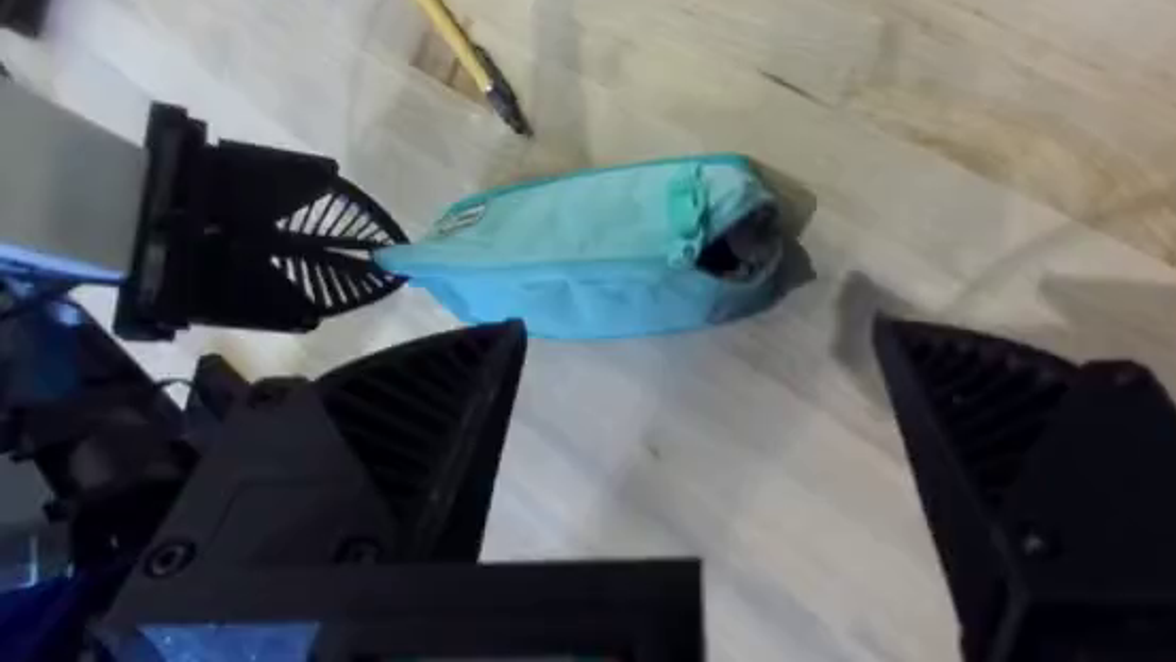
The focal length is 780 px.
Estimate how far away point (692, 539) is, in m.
0.429
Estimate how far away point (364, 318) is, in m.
0.543
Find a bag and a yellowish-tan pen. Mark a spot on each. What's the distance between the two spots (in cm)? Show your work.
Bag: at (617, 250), depth ≈ 33.9 cm
Yellowish-tan pen: at (471, 54), depth ≈ 47.6 cm
Offset in the image plane ≈ 16.0 cm
Depth offset = 47.6 − 33.9 = 13.7 cm
Distance = √(offset in the image plane² + depth offset²) = √(16.0² + 13.7²) = 21.1 cm
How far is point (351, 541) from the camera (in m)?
0.111
